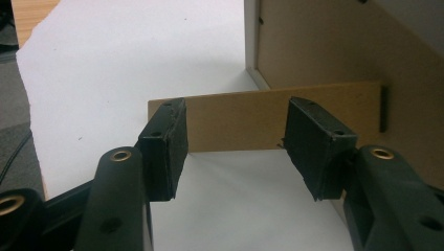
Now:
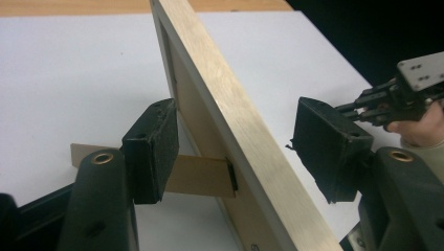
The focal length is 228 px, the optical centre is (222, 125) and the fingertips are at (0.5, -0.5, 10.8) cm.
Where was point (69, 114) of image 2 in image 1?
[141, 79]
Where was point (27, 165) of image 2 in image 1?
[105, 129]
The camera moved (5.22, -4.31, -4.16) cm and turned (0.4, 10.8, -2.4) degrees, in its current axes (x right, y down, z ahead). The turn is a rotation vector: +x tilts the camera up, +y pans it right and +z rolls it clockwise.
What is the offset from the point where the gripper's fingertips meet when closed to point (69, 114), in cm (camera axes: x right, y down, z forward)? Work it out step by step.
Match in image 1: (141, 79)
Lens distortion: small
Without the rotation = (141, 79) rotated by (-0.4, -10.8, 2.4) degrees = (91, 72)
Parallax in y = 72 - 114 = -42 px
Pixels from centre = 72 - 125 = -53 px
Depth = (focal length · move down - pixels from centre · move ahead) / parallax = (228 · (-4.31) - (-53) · (-4.16)) / (-42) = (-982.68 - 220.48) / (-42) = -1203.16 / (-42) = 28.6 cm
Right of the camera = (x - centre x) · depth / focal length = (69 - 222) · 28.6 / 228 = -19.2 cm
Down from the camera = (y - centre y) · depth / focal length = (114 - 125) · 28.6 / 228 = -1.4 cm
Offset = (right, down, depth) - fingertips = (-19.2, -1.4, 28.6) - (0.5, -0.5, 10.8) = (-19.7, -0.9, 17.8) cm
Between the fingers? no
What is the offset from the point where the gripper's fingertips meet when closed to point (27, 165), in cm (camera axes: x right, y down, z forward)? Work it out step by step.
Match in image 1: (105, 129)
Lens distortion: small
Without the rotation = (105, 129) rotated by (-0.4, -10.8, 2.4) degrees = (44, 125)
Parallax in y = 125 - 165 = -40 px
Pixels from centre = 125 - 125 = 0 px
Depth = (focal length · move down - pixels from centre · move ahead) / parallax = (228 · (-4.31) - 0 · (-4.16)) / (-40) = (-982.68 - 0) / (-40) = -982.68 / (-40) = 24.6 cm
Right of the camera ≈ -21.2 cm
Down from the camera ≈ 4.4 cm
Offset = (right, down, depth) - fingertips = (-21.2, 4.4, 24.6) - (0.5, -0.5, 10.8) = (-21.7, 4.9, 13.8) cm
Between the fingers? no
